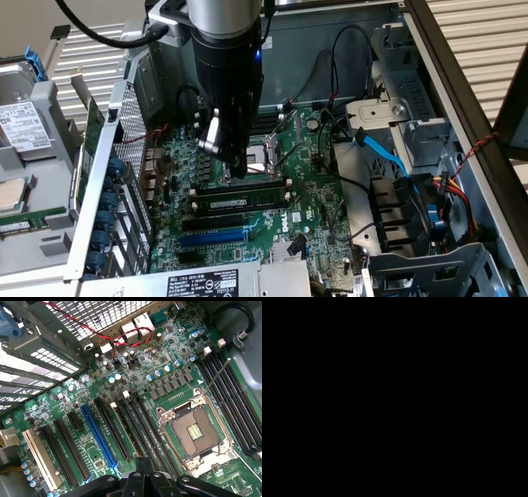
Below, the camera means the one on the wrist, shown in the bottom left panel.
the ram at (124, 430) to the CPU socket at (196, 434) dist (mm) = 96
the ram at (124, 430) camera depth (mm) = 212
point (73, 376) distance from point (21, 467) (mm) = 140
point (179, 455) distance to camera (mm) = 216
